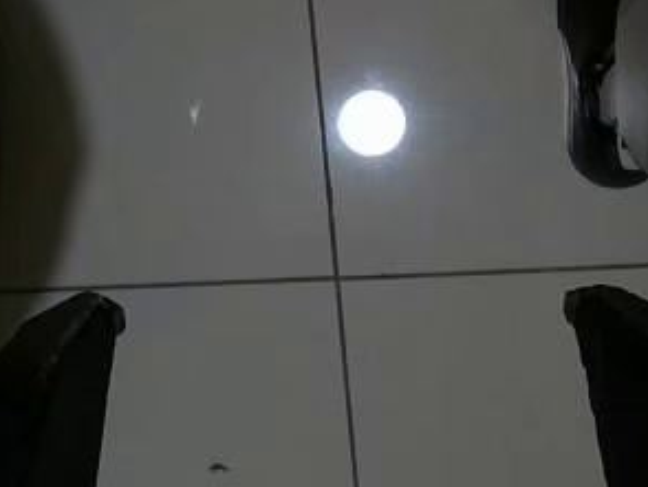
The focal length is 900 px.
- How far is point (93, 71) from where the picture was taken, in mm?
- 583 mm.
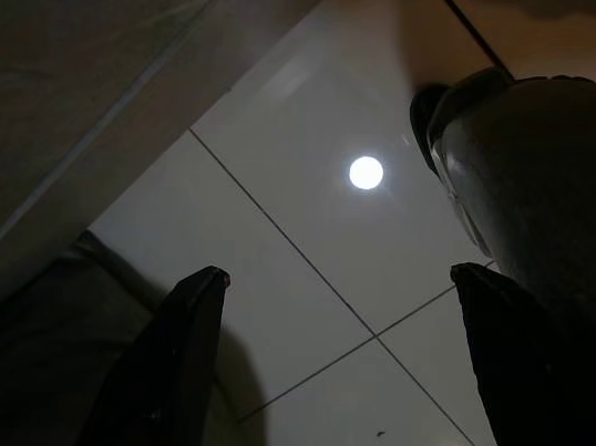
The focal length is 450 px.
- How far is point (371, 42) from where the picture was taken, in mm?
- 512 mm.
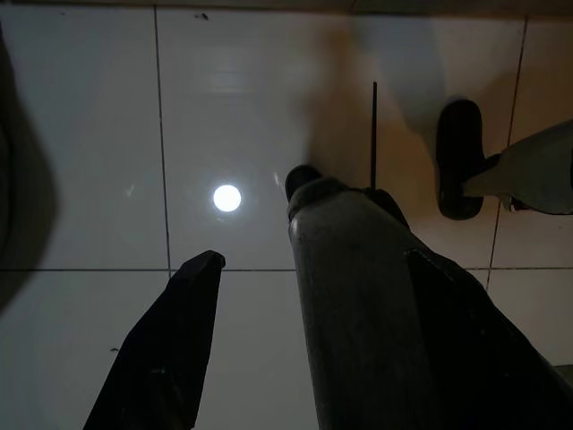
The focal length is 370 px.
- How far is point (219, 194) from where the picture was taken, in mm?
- 584 mm.
